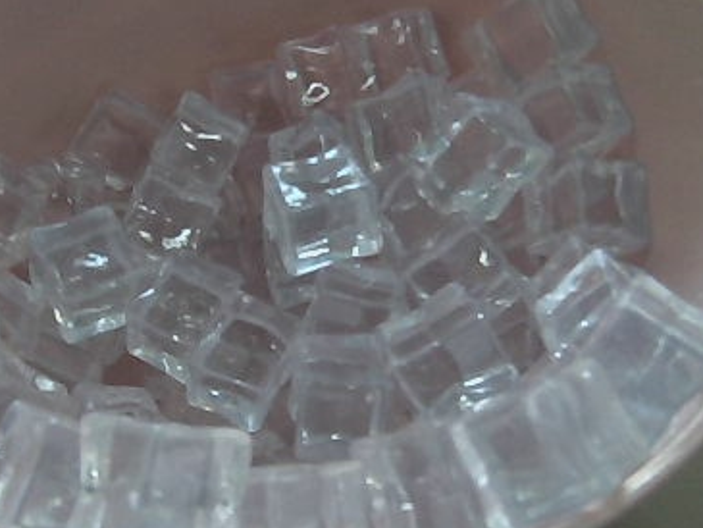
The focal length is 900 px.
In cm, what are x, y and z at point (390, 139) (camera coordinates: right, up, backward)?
(1.0, 3.3, -23.9)

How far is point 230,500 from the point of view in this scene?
0.152m

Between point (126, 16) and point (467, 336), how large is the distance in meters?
0.130

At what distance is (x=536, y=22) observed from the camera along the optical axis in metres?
0.238

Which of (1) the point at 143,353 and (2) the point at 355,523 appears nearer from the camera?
(2) the point at 355,523

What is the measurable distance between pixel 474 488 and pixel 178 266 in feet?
0.338

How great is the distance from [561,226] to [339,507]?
98mm

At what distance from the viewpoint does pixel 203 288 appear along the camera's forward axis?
0.225m

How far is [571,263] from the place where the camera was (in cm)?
21.1

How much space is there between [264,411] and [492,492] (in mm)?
77

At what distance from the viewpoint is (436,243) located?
0.731 feet

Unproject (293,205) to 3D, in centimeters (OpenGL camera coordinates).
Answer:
(-1.5, 1.5, -22.9)

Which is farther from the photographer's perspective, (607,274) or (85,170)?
(85,170)

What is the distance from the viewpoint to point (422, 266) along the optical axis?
22.1cm

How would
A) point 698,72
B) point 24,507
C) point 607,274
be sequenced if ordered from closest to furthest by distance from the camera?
1. point 24,507
2. point 607,274
3. point 698,72

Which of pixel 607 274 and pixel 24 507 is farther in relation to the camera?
pixel 607 274

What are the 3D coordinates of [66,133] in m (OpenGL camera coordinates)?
(-0.080, 0.036, -0.250)

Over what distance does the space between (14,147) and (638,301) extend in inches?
6.49

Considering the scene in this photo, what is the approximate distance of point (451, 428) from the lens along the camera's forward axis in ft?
0.537

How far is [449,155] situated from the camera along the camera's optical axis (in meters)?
0.224

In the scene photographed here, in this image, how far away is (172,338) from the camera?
222mm

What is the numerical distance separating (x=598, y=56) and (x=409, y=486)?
126 mm

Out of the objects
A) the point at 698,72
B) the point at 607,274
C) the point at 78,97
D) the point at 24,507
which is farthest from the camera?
the point at 78,97
